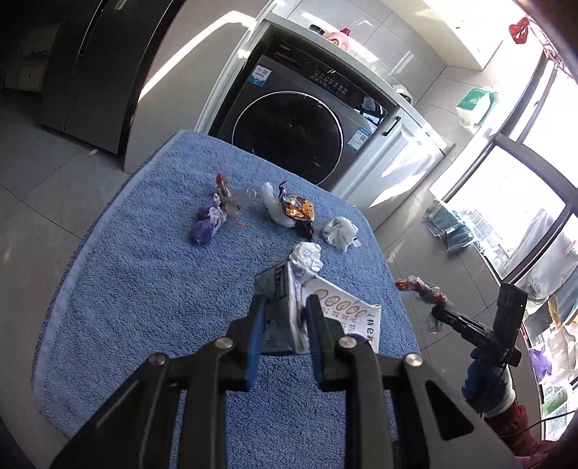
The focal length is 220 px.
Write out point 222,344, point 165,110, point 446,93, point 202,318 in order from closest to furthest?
point 222,344 < point 202,318 < point 165,110 < point 446,93

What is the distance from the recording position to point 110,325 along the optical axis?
14.4cm

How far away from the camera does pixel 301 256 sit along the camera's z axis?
0.321 meters

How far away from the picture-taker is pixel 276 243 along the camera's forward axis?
1.156 ft

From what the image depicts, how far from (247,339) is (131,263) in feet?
0.634

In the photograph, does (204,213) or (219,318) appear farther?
(204,213)

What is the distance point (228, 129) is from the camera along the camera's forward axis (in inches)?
33.18

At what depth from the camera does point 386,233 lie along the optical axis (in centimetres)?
119.6

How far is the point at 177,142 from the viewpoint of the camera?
39.7 centimetres

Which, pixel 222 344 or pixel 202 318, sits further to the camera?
pixel 202 318

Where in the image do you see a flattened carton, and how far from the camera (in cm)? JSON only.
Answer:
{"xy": [289, 310], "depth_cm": 10.8}

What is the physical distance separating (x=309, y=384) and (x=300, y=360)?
3.2 centimetres

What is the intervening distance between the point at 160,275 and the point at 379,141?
1041 millimetres

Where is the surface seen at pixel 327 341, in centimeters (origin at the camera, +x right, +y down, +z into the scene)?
(1.5, 3.7, 7.7)

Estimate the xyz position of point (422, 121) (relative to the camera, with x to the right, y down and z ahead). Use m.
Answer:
(0.660, -0.591, 0.808)

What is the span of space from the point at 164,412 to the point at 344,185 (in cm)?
114.1

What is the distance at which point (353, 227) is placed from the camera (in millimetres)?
430

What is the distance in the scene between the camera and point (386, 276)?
1.625 feet
